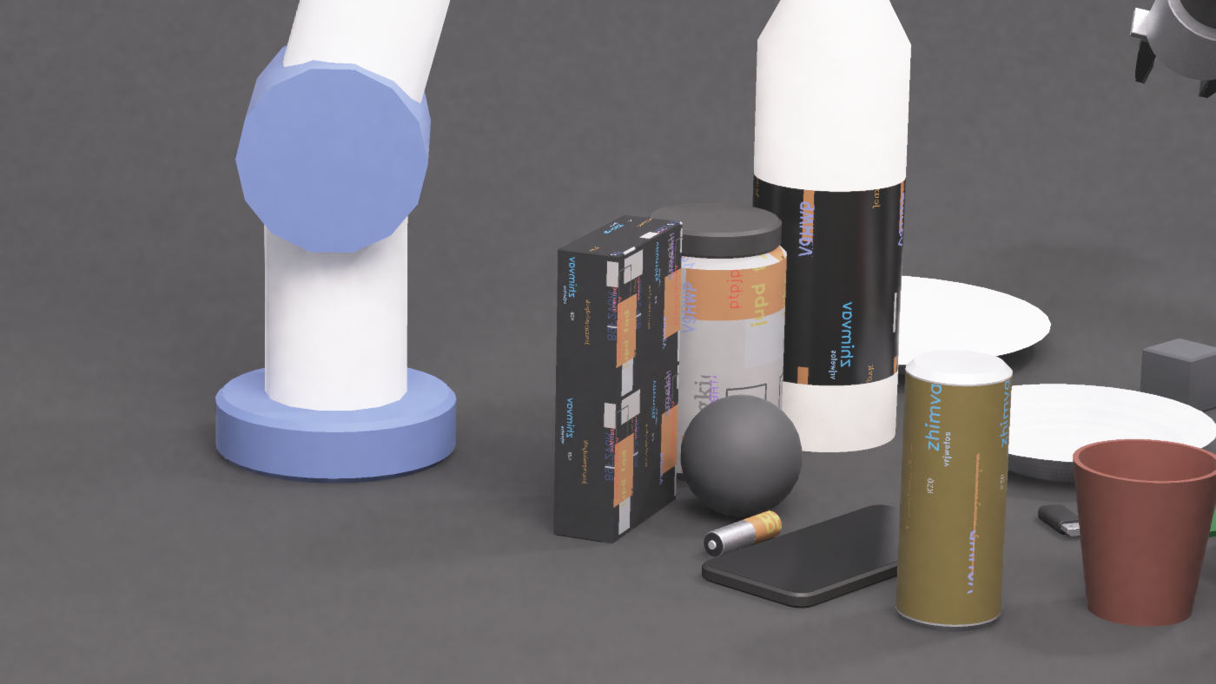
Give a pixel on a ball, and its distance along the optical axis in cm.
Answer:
(741, 456), 202.2 cm

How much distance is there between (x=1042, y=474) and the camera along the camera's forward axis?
2129 mm

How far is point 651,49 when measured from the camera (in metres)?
3.366

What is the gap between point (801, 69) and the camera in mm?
2126

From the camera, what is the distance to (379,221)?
6.809ft

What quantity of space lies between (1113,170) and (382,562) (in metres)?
1.103

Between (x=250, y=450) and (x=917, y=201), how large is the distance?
0.831 metres

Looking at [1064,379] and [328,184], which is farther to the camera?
[1064,379]

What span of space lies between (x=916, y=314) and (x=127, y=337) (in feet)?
1.682

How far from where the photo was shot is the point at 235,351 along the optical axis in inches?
93.26

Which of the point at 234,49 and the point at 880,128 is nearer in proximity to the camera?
the point at 880,128

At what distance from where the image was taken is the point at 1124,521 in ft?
6.165

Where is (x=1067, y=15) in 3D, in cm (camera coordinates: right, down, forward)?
(43.6, -31.0, 357.3)

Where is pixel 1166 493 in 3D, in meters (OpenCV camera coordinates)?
(0.277, 0.075, 1.869)

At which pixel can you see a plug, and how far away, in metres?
(1060,519), 2.040 metres

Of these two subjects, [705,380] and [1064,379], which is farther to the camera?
[1064,379]

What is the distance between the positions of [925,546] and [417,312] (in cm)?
66.7

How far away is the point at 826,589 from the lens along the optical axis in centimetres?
192.3

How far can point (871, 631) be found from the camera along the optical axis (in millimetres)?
1884
